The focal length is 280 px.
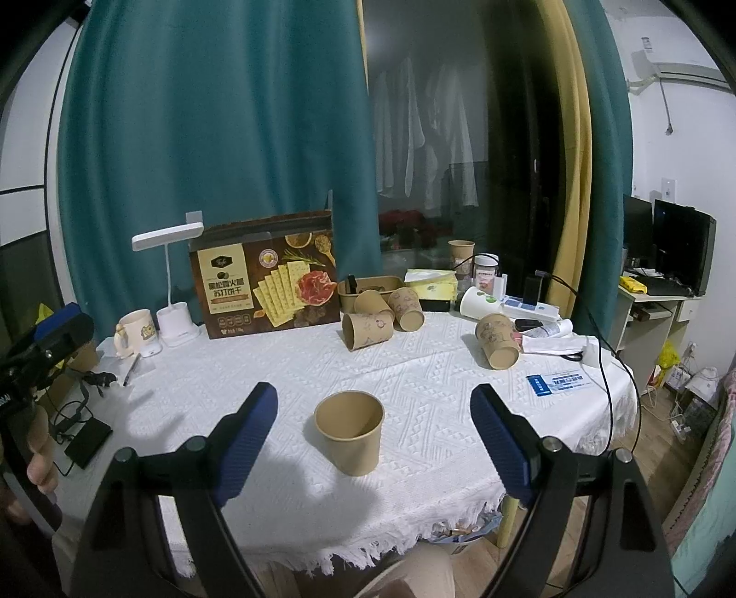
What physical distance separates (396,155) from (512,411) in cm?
107.4

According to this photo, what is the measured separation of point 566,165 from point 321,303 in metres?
0.98

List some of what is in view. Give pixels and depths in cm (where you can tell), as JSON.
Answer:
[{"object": "white tablecloth", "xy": [285, 368], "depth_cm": 50.8}, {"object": "brown paper cup", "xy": [351, 433]}, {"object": "blue card", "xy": [559, 382], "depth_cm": 39.6}, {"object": "cracker box", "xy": [269, 281], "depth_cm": 60.2}]

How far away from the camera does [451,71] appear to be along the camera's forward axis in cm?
107.0

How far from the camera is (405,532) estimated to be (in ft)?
0.81

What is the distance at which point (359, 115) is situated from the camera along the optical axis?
0.55m

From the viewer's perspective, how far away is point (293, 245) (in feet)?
1.93

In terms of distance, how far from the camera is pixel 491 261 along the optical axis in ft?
2.31

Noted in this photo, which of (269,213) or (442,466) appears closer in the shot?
(442,466)

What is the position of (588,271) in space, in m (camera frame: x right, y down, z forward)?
(0.851, -0.142, 0.861)

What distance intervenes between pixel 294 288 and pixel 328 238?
0.442ft

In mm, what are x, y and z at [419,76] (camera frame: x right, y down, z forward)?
(232, -1114, 1006)

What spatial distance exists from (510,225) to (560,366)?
0.94 m

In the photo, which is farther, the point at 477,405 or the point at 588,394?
the point at 588,394

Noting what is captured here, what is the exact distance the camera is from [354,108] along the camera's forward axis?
0.54 meters

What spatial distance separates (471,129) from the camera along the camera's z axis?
1220 millimetres

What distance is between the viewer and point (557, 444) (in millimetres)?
67

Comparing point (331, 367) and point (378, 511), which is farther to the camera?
point (331, 367)
